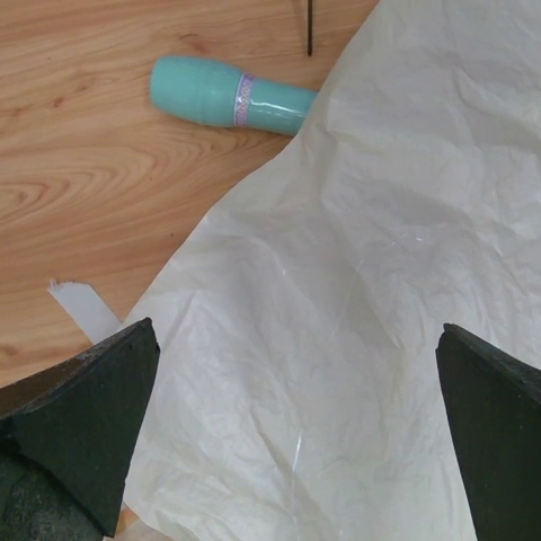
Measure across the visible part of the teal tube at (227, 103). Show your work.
Actual span ≈ 4.0 cm
Edge pixels: (221, 126), (238, 69)
Span in the image = √((238 − 221)² + (126 − 69)²) = 59 px
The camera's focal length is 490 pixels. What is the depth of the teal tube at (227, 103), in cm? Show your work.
Depth = focal length × actual span ÷ span in the image = 490 × 4.0 ÷ 59 = 33.2 cm
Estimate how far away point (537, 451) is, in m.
0.09
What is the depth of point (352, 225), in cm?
34.0
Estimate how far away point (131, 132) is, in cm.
36.7
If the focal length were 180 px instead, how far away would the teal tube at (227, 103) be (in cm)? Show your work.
Depth = focal length × actual span ÷ span in the image = 180 × 4.0 ÷ 59 = 12.2 cm
